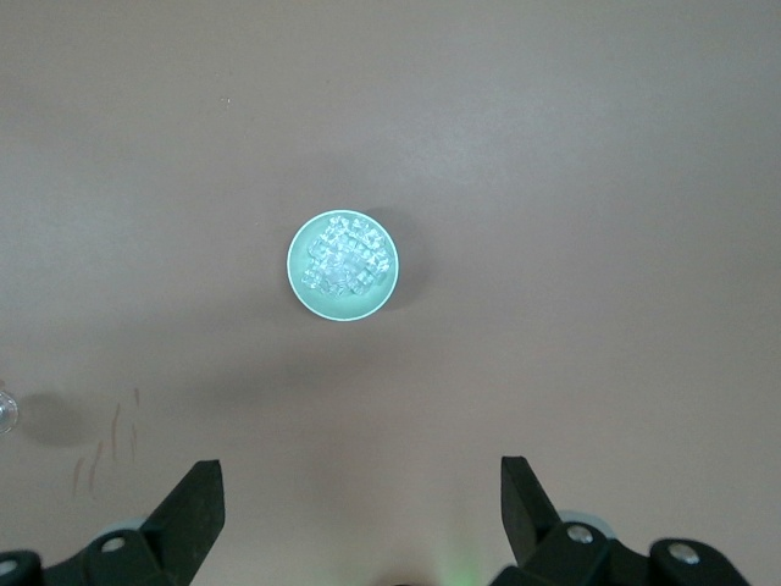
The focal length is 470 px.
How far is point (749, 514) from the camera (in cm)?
67.2
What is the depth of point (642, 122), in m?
0.578
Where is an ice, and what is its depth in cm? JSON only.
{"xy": [344, 259], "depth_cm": 59.1}
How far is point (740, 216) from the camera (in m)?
0.596
